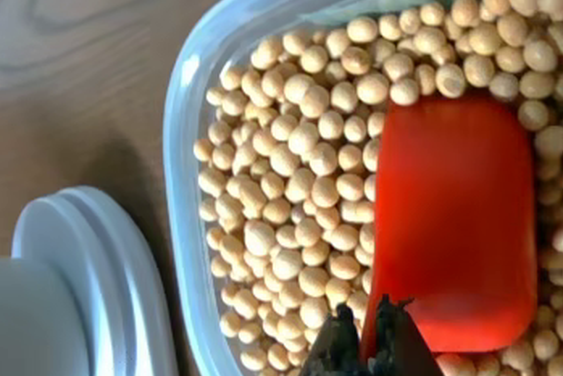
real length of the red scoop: 2 in
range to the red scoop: 4 in
